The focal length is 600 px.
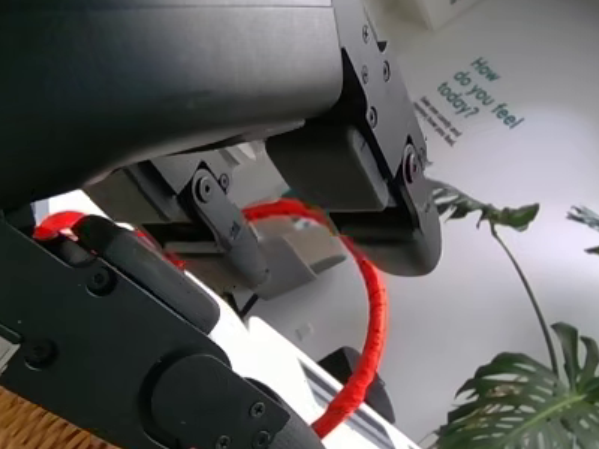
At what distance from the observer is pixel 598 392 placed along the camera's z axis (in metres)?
1.53

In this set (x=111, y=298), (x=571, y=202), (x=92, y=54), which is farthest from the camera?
(x=571, y=202)

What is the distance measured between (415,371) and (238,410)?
9.196 feet

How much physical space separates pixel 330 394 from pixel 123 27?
0.91 meters

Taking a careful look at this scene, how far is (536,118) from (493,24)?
0.89 m

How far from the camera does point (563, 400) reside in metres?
1.51

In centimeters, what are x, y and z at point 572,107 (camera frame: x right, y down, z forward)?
(145.1, -62.5, 309.7)

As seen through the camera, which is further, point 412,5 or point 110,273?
point 412,5

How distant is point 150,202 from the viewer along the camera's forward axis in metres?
0.15

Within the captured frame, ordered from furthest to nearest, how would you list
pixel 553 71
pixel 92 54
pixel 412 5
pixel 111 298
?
pixel 412 5
pixel 553 71
pixel 111 298
pixel 92 54

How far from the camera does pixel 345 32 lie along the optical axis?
0.12m

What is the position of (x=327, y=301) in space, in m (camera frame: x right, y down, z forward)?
(0.154, 0.427, 3.251)

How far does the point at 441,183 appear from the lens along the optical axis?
7.191ft

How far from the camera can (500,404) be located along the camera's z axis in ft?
4.99

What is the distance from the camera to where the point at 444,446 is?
4.787 feet

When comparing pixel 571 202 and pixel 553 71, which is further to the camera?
pixel 553 71

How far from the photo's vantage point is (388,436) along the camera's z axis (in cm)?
111.9

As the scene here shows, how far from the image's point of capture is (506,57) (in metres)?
3.54

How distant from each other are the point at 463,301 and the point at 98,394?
2885 mm

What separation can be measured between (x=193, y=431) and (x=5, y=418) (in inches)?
7.41

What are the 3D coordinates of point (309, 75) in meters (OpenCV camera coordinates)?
(0.002, -0.023, 0.095)

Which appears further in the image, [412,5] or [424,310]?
[412,5]

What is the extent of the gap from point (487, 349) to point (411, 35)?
237.9 cm
